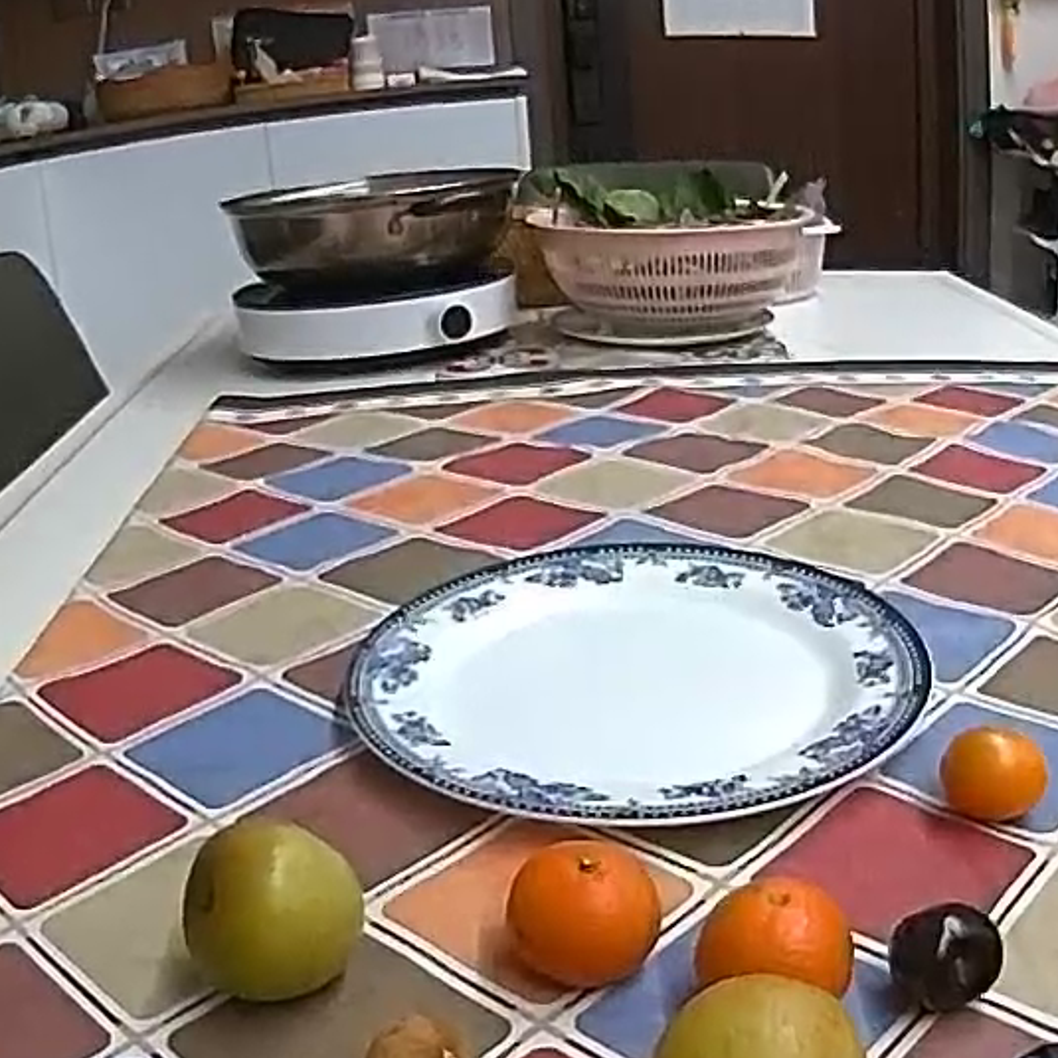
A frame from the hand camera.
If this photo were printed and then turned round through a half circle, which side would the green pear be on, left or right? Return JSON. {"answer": "right"}
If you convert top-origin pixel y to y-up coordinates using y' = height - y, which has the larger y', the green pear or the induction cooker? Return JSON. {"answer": "the induction cooker"}
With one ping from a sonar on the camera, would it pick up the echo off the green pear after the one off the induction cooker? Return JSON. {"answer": "no"}
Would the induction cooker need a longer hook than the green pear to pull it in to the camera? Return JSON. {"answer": "yes"}
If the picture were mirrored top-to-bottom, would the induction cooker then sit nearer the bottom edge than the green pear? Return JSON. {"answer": "yes"}
